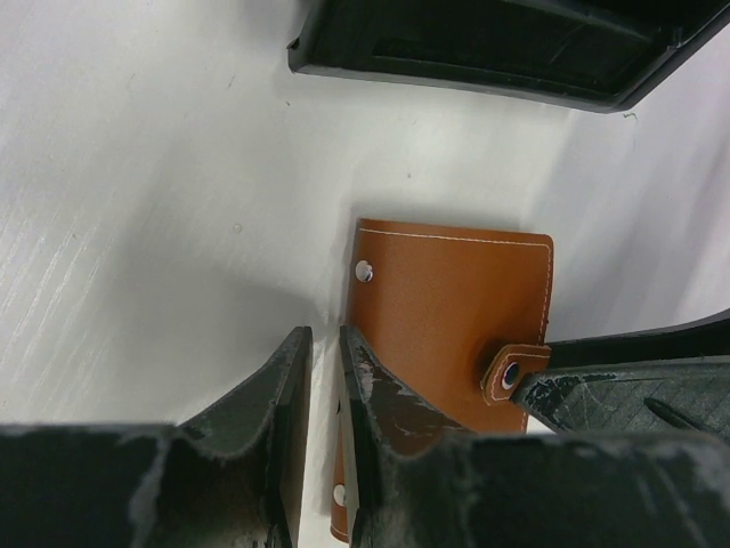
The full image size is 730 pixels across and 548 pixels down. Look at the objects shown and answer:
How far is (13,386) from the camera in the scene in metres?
0.111

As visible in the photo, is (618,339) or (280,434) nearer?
(280,434)

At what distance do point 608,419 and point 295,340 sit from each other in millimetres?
98

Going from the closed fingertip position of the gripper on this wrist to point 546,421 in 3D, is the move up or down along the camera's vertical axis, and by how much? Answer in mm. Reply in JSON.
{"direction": "down", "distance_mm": 27}

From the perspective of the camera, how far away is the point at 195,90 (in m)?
0.123

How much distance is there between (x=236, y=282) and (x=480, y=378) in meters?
0.088

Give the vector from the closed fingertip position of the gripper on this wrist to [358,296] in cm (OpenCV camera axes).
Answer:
(1.1, -1.2, 0.4)

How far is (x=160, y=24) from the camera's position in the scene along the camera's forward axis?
116 mm

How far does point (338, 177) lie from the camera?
0.489ft

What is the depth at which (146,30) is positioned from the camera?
4.51 inches

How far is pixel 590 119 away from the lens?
206mm

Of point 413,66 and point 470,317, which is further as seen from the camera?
point 470,317

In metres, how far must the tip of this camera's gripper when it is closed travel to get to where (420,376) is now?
0.035

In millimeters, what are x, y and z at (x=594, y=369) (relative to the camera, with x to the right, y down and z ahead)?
(70, 29, 155)

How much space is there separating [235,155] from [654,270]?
0.698 feet

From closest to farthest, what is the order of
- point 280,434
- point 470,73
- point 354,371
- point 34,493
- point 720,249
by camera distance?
point 34,493
point 280,434
point 354,371
point 470,73
point 720,249

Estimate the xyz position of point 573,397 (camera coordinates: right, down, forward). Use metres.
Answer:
(0.063, 0.038, 0.155)

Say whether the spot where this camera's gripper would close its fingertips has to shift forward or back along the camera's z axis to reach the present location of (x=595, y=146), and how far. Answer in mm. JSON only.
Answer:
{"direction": "forward", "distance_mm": 62}

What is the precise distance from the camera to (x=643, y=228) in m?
0.238

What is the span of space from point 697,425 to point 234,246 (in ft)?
0.463

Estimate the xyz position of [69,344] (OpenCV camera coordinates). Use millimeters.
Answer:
(-74, 17, 116)

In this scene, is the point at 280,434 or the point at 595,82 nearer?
the point at 280,434

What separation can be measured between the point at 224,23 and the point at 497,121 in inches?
3.96

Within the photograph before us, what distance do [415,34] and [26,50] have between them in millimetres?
87

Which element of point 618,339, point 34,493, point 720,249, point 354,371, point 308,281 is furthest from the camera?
point 720,249

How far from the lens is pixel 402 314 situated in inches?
6.04

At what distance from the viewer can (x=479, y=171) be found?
0.179 meters
